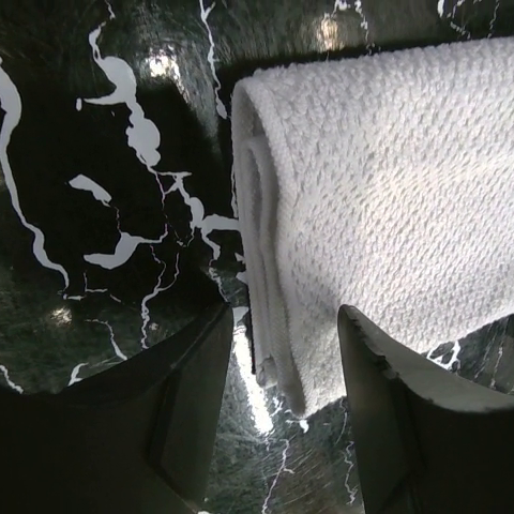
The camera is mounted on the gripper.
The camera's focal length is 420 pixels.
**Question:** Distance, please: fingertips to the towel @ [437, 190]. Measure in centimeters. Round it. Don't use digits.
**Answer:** seven centimetres

